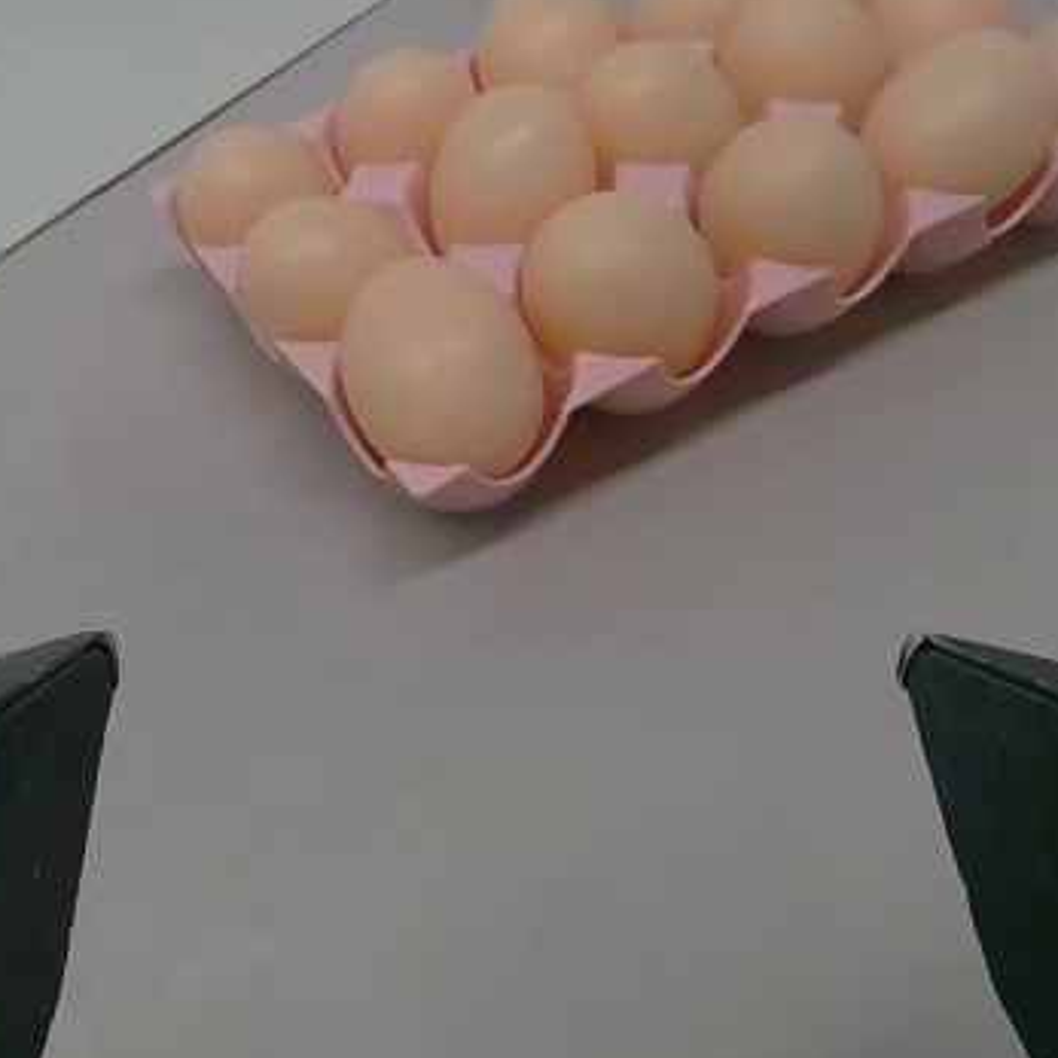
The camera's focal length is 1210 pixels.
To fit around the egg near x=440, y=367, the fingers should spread 4.1 cm.
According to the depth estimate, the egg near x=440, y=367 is 22.9 cm from the camera.
